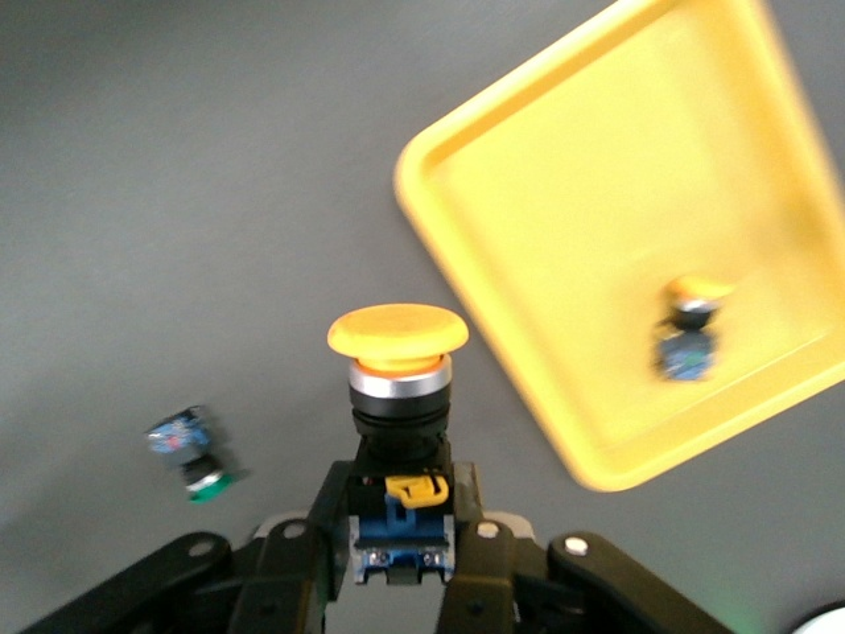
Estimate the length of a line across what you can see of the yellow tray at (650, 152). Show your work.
Physical span ≈ 27.2 cm
Edge pixels: (489, 341), (817, 136)
Span in pixels = sqrt((817 - 489)^2 + (341 - 136)^2) = 387 px
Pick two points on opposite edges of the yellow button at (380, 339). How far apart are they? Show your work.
Physical span ≈ 4.0 cm
Edge pixels: (328, 339), (466, 339)
Span in pixels = 466 - 328 = 138 px
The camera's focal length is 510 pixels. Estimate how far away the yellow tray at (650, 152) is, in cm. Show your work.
Distance = focal length * physical span / span in pixels = 510 * 27.2 / 387 = 35.8 cm
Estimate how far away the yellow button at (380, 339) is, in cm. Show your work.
Distance = focal length * physical span / span in pixels = 510 * 4.0 / 138 = 14.8 cm
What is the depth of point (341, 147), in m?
0.385
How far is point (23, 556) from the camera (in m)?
0.501
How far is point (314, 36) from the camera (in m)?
0.363
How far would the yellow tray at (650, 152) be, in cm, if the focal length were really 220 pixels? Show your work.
Distance = focal length * physical span / span in pixels = 220 * 27.2 / 387 = 15.5 cm
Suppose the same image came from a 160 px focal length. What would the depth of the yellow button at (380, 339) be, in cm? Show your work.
Distance = focal length * physical span / span in pixels = 160 * 4.0 / 138 = 4.6 cm
